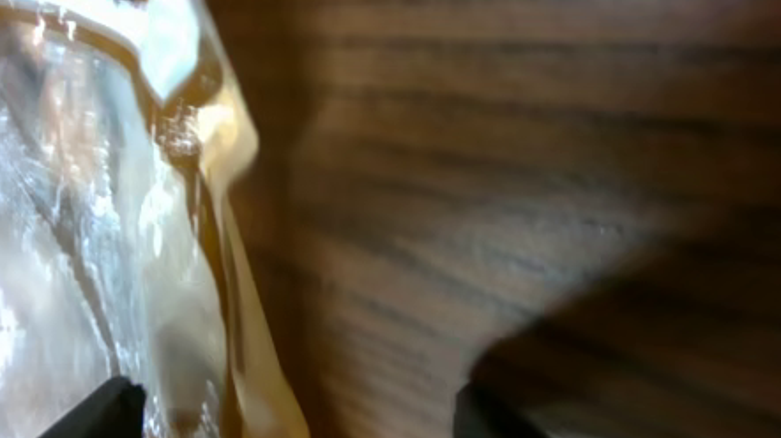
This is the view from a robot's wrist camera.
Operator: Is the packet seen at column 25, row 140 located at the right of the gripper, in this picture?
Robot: nope
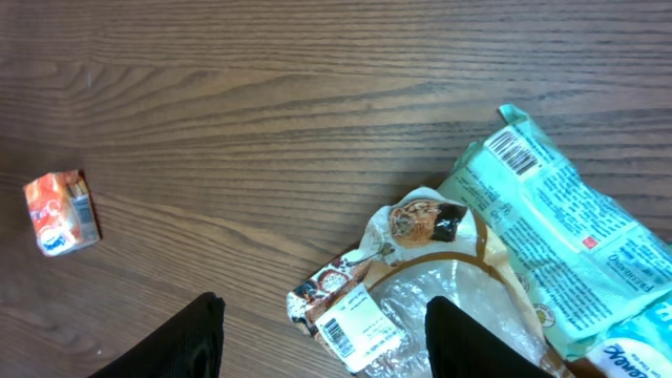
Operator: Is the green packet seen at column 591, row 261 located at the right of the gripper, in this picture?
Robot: yep
